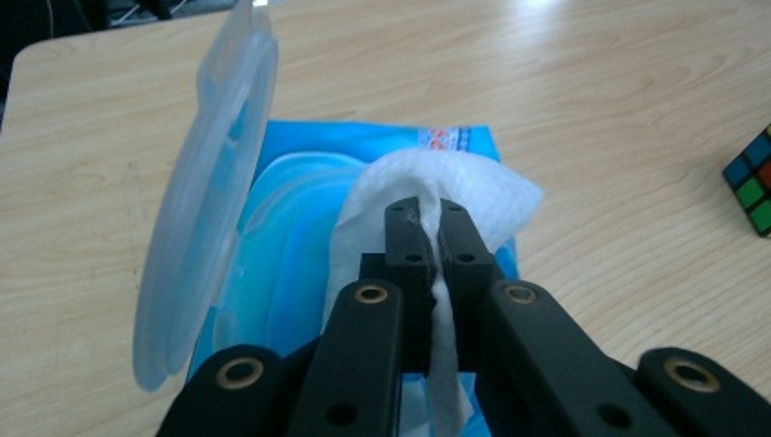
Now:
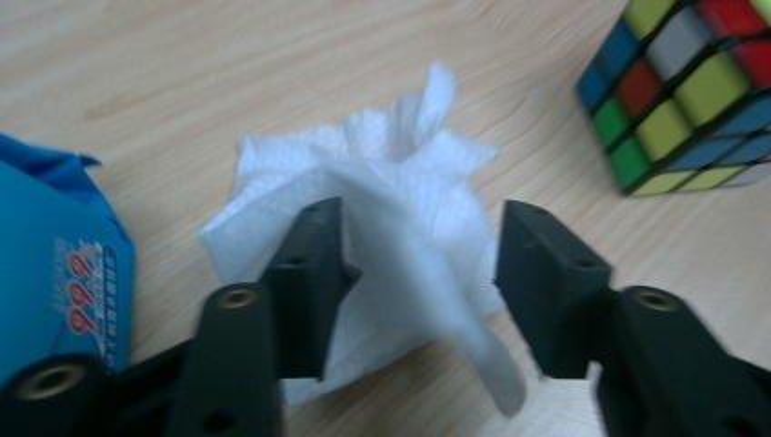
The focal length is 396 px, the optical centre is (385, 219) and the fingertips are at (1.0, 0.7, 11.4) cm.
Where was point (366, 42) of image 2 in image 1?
[582, 128]
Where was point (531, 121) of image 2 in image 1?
[693, 186]
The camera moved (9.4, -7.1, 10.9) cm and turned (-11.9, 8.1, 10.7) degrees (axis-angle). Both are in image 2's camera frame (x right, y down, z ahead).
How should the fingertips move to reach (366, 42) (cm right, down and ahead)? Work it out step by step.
Same point in image 1: (582, 128)
Lens distortion: small
Corrected for the turn = (582, 128) rotated by (11.9, -8.1, -10.7) degrees = (501, 12)
Shift in x = 501 - 366 = 135 px
Pixels from centre = 501 - 385 = 116 px
Depth = (focal length * move right - pixels from centre * move ahead) / shift = (396 * 9.4 - 116 * 10.9) / 135 = (3722.4 - 1264.4) / 135 = 2458 / 135 = 18.2 cm
Right of the camera = (x - centre x) * depth / focal length = (366 - 385) * 18.2 / 396 = -0.9 cm
Down from the camera = (y - centre y) * depth / focal length = (42 - 219) * 18.2 / 396 = -8.1 cm
Offset = (right, down, depth) - fingertips = (-0.9, -8.1, 18.2) - (1.0, 0.7, 11.4) = (-1.9, -8.8, 6.8) cm
Between the fingers? no
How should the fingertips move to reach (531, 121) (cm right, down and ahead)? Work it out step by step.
Same point in image 1: (693, 186)
Lens distortion: small
Corrected for the turn = (693, 186) rotated by (11.9, -8.1, -10.7) degrees = (607, 58)
Shift in x = 607 - 531 = 76 px
Pixels from centre = 607 - 385 = 222 px
Depth = (focal length * move right - pixels from centre * move ahead) / shift = (396 * 9.4 - 222 * 10.9) / 76 = (3722.4 - 2419.8) / 76 = 1302.6 / 76 = 17.1 cm
Right of the camera = (x - centre x) * depth / focal length = (531 - 385) * 17.1 / 396 = 6.3 cm
Down from the camera = (y - centre y) * depth / focal length = (121 - 219) * 17.1 / 396 = -4.2 cm
Offset = (right, down, depth) - fingertips = (6.3, -4.2, 17.1) - (1.0, 0.7, 11.4) = (5.3, -4.9, 5.7) cm
Between the fingers? no
